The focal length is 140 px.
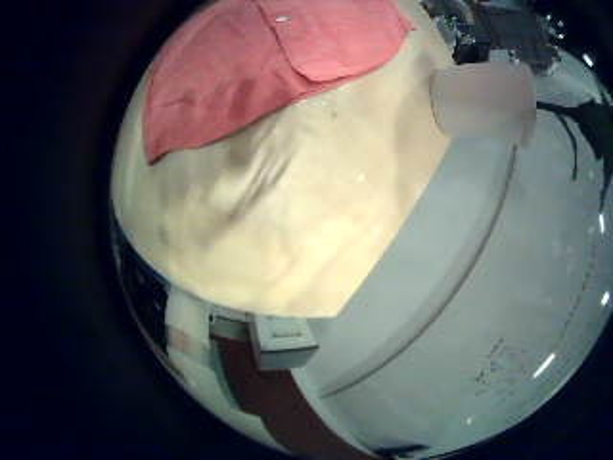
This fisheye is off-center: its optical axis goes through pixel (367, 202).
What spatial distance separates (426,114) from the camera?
0.26m

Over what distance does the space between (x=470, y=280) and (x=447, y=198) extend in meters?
0.43

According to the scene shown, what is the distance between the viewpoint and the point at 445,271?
58.4 cm

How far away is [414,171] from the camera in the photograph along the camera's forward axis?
0.969ft

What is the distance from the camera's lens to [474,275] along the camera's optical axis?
496 mm

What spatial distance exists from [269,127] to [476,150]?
3.212ft

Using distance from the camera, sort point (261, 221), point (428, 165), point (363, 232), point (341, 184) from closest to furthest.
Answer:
point (261, 221) < point (341, 184) < point (363, 232) < point (428, 165)

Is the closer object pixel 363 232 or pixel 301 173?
pixel 301 173

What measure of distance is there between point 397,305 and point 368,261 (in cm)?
53.3

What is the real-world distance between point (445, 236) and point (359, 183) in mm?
614

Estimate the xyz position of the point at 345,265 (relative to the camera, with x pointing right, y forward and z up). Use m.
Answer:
(-0.043, 0.268, -0.124)

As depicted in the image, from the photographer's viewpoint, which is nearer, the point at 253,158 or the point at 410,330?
the point at 253,158

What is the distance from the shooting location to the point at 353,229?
24.8cm

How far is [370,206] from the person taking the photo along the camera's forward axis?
253 mm

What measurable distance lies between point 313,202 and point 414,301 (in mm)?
704

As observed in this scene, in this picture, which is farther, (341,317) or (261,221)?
(341,317)

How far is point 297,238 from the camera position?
0.19 m

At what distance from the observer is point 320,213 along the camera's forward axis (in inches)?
7.95

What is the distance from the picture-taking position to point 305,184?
175 mm

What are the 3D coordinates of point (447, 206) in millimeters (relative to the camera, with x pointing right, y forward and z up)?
(420, 698, -18)

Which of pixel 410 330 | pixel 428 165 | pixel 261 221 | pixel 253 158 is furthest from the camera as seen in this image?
pixel 410 330

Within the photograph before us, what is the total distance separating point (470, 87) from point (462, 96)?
0.081 ft

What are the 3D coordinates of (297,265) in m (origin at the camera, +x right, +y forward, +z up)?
(-0.112, 0.205, -0.101)
